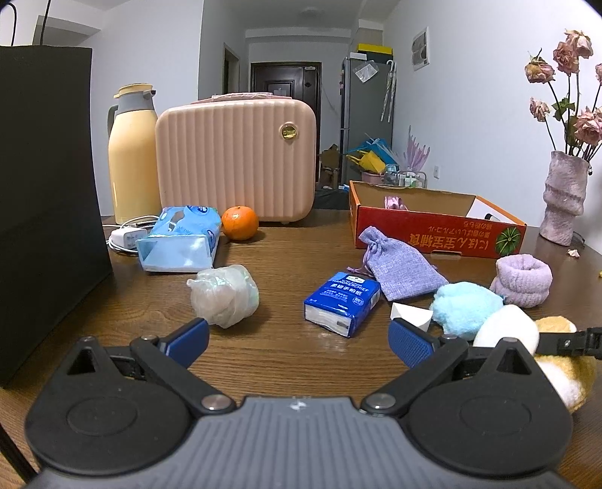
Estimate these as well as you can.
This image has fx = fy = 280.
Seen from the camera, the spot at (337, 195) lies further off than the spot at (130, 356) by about 1.22 meters.
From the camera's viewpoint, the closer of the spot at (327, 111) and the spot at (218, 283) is the spot at (218, 283).
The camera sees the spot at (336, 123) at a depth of 4.42 meters.
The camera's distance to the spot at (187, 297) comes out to 0.31 meters.
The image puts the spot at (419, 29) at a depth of 1.70 meters.
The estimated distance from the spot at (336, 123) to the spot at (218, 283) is 4.78 meters.
